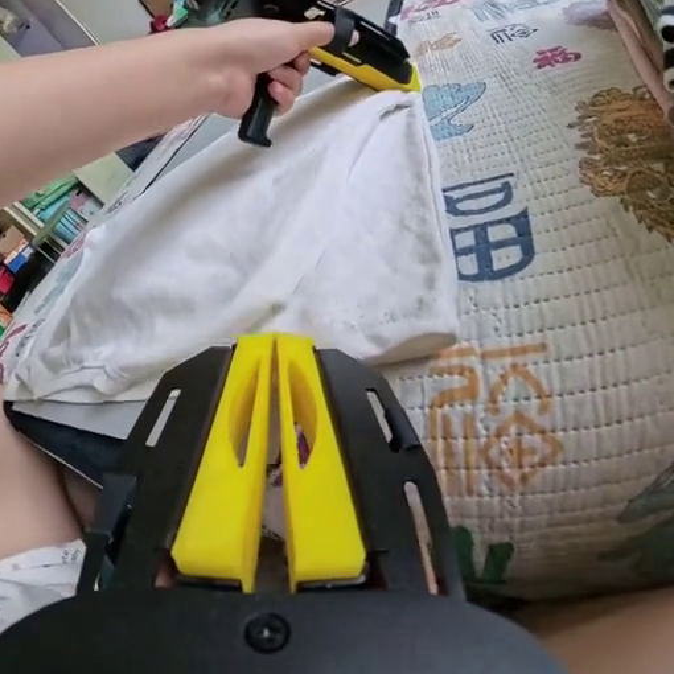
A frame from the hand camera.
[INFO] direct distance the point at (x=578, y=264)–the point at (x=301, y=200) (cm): 21
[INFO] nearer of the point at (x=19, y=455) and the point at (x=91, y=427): point at (x=91, y=427)
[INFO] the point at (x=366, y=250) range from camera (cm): 25
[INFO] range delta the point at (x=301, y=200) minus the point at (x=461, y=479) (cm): 11
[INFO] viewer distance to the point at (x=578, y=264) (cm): 19
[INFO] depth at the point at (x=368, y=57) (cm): 33
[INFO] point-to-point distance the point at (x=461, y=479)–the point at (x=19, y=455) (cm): 55
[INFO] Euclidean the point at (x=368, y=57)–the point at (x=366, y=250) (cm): 25
